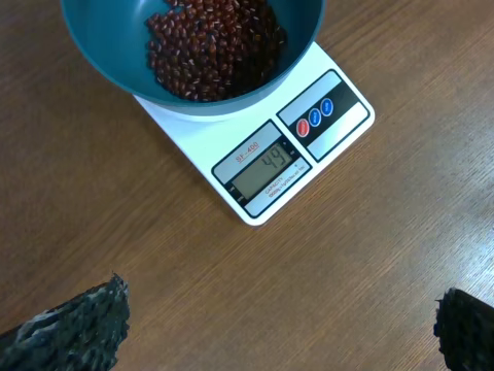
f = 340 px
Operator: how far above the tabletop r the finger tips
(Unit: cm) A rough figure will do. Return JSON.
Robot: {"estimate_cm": 20}
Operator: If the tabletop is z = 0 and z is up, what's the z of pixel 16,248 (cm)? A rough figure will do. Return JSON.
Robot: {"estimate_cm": 0}
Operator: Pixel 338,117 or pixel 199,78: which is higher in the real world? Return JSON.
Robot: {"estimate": "pixel 199,78"}
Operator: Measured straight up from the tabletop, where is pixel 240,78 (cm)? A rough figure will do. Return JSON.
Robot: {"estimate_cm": 4}
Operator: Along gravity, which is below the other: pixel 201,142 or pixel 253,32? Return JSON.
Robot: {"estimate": "pixel 201,142"}
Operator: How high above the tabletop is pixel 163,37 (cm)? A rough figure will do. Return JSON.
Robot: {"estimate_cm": 4}
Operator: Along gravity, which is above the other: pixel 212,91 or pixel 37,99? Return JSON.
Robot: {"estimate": "pixel 212,91"}
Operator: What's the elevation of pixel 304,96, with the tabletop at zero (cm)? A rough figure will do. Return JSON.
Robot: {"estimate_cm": 2}
